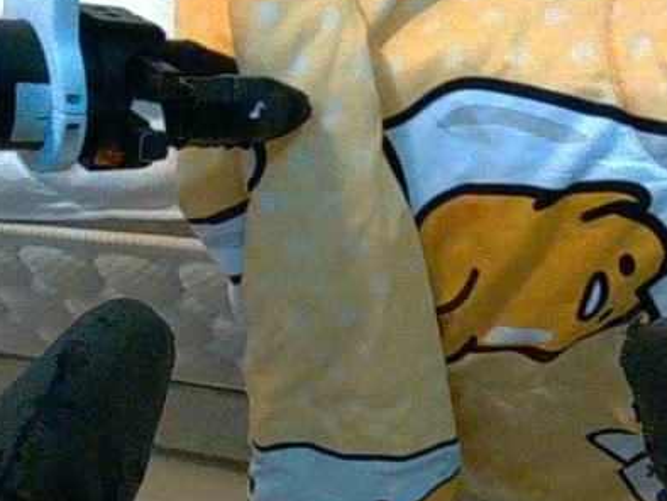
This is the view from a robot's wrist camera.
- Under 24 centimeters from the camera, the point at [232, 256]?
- nope
